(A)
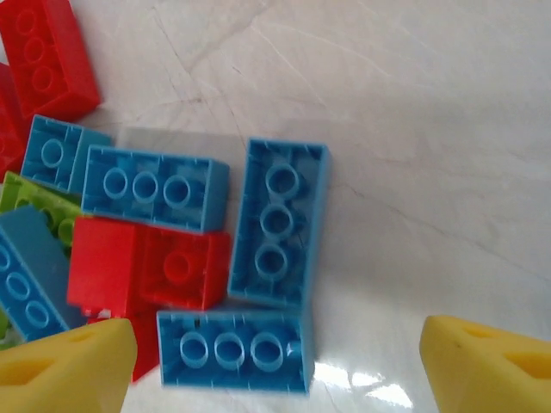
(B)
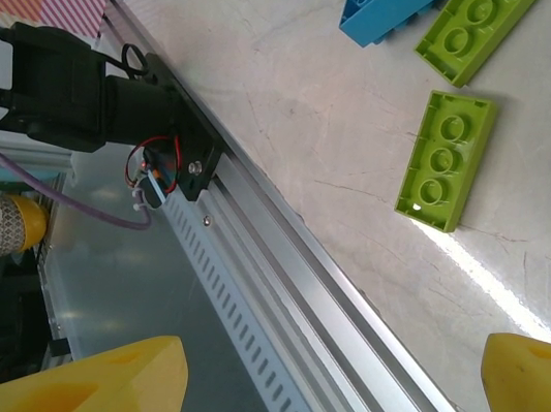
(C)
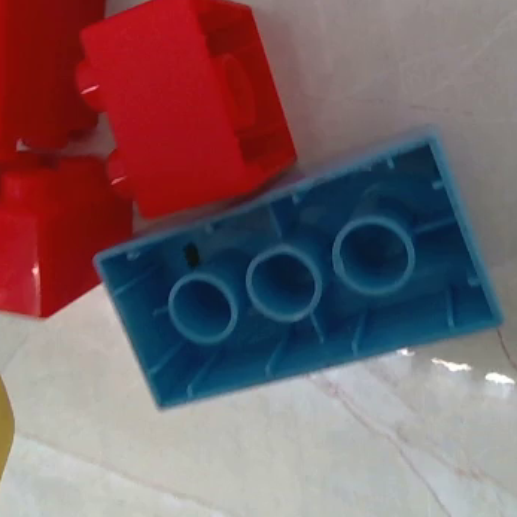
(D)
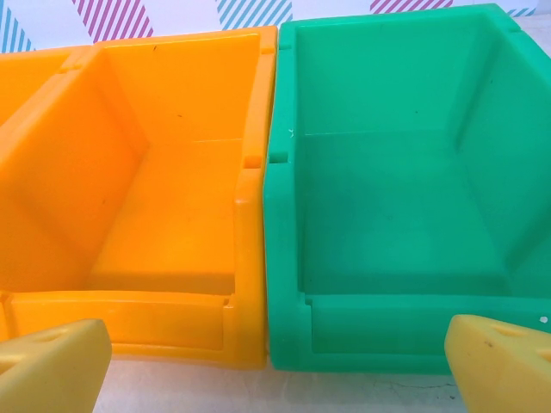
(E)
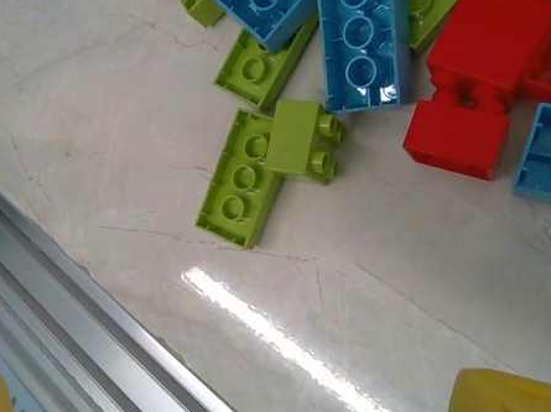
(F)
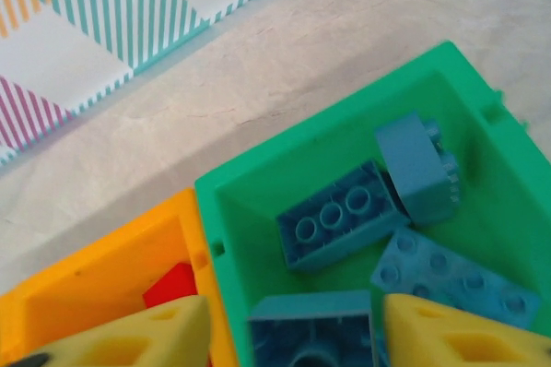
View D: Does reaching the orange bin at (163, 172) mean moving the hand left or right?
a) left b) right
a)
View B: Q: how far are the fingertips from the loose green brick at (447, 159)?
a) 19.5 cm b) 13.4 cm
b)
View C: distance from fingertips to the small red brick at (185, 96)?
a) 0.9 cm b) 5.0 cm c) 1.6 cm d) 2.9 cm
b)
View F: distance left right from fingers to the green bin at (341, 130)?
Right 1.9 cm.
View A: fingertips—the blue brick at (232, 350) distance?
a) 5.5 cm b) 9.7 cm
a)
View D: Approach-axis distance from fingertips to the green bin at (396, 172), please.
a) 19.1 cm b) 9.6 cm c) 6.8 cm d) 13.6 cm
d)
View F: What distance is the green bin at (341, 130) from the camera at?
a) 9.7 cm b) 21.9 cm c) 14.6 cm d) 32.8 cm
c)
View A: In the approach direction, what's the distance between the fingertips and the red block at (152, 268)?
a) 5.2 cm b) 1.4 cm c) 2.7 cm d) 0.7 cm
a)
